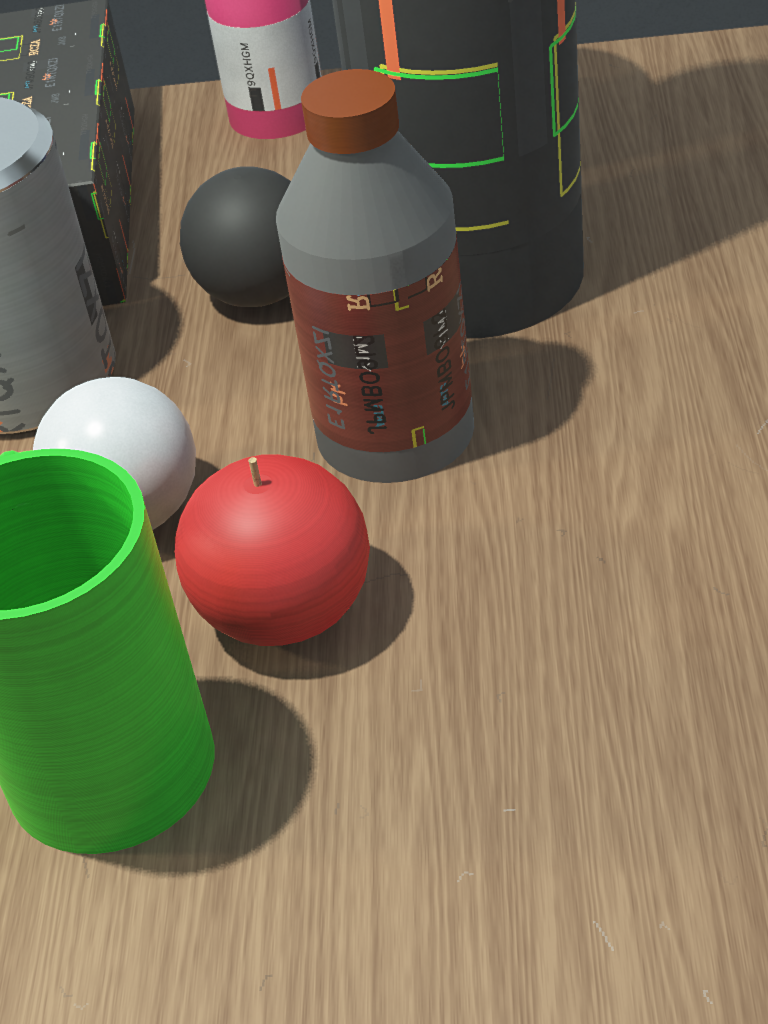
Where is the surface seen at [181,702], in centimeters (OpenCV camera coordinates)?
(-5.9, 5.5, 46.9)

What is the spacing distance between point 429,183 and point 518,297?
0.113m

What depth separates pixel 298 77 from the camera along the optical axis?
2.478ft

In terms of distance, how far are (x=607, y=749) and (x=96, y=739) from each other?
0.153 metres

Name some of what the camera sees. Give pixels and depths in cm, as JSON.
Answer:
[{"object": "bottle", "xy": [375, 287], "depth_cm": 52.7}]

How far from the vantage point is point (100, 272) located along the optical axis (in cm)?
67.4

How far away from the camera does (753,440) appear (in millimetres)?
581

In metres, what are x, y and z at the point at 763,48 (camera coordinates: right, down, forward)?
(0.184, -0.224, 0.782)

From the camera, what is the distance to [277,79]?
29.56 inches

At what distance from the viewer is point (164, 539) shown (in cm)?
57.7

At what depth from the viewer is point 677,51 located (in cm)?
78.9

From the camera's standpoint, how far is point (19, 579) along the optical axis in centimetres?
48.3

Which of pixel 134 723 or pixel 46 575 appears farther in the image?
pixel 46 575

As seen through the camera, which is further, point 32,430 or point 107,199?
point 107,199

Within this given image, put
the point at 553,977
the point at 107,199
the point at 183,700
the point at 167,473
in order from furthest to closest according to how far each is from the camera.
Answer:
1. the point at 107,199
2. the point at 167,473
3. the point at 183,700
4. the point at 553,977

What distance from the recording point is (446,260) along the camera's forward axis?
0.538 meters

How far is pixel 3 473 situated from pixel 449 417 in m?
0.178

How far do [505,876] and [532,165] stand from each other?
26.9 centimetres
